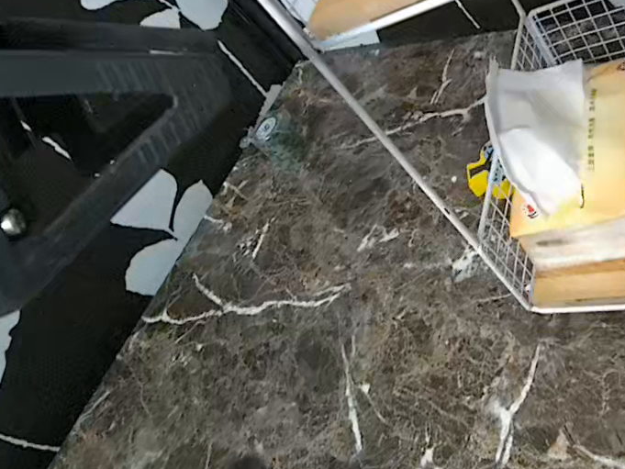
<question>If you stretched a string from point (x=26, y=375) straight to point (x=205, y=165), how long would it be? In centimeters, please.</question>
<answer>I'd say 26.5 centimeters.</answer>
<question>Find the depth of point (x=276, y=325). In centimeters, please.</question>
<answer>I'd say 59.0 centimeters.</answer>
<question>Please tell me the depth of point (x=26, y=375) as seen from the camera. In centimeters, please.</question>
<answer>Depth: 73.5 centimeters.</answer>
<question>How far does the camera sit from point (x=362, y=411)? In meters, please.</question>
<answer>The camera is 0.475 meters from point (x=362, y=411).</answer>
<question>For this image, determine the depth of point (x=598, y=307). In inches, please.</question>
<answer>The camera is 14.6 inches from point (x=598, y=307).</answer>
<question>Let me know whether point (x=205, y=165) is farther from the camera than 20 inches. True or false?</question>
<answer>true</answer>
